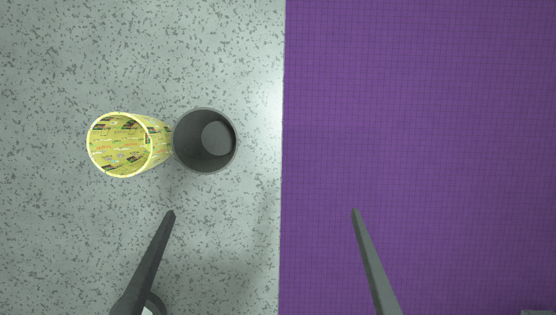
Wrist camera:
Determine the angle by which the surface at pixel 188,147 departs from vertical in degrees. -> 10 deg
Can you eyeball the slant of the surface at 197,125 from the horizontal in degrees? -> 81 deg
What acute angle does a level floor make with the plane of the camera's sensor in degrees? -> 7 deg
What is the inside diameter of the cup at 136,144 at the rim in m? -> 0.070 m
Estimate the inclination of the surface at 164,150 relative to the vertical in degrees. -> 4 deg
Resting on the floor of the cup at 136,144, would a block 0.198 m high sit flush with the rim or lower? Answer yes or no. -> no
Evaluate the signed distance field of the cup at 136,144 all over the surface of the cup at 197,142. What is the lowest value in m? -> 0.010 m
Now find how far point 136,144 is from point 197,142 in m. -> 0.090 m
